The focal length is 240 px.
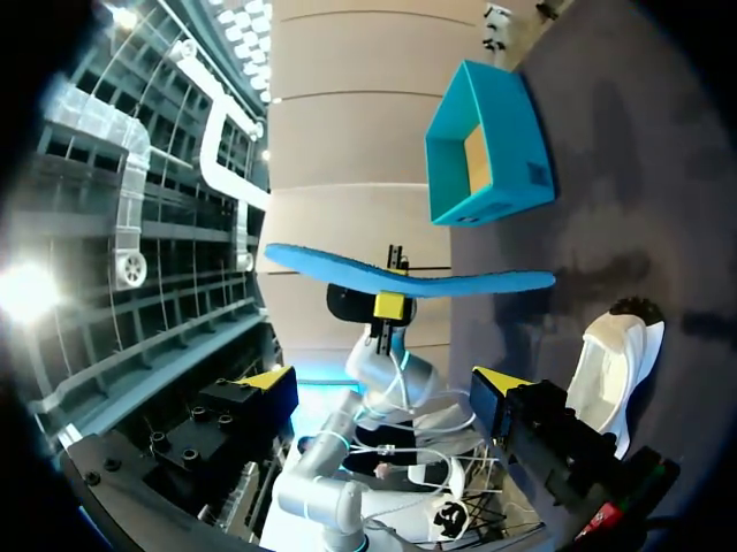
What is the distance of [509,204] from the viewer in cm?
40.1

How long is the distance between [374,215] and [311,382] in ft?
4.774

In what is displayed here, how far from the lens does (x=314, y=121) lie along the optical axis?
151.3 cm

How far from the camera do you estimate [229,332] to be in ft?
15.795

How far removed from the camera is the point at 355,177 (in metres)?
1.792

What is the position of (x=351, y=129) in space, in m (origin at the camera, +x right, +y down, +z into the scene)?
(-0.252, -1.182, 1.582)

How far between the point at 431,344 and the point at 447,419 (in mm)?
699

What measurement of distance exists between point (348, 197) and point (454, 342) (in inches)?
53.39

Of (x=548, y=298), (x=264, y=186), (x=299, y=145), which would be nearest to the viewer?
(x=548, y=298)

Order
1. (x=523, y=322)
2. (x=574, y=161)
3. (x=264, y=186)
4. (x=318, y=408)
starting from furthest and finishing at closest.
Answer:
1. (x=264, y=186)
2. (x=318, y=408)
3. (x=523, y=322)
4. (x=574, y=161)

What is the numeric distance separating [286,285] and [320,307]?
0.303 meters

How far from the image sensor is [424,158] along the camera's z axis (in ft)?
5.682

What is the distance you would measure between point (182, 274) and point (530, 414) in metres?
5.433

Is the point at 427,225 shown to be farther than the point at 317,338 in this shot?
No

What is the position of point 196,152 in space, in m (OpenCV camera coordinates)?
(-3.443, -2.394, 2.933)

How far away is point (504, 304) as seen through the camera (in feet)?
1.781

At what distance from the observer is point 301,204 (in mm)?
1730

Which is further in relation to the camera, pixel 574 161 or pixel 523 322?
pixel 523 322

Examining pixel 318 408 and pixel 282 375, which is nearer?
pixel 282 375

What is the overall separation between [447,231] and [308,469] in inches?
66.00

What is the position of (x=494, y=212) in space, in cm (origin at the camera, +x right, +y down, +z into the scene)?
(24.1, -15.6, 47.8)

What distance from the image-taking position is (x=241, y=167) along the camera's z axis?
4833mm

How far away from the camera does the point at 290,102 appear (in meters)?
1.400
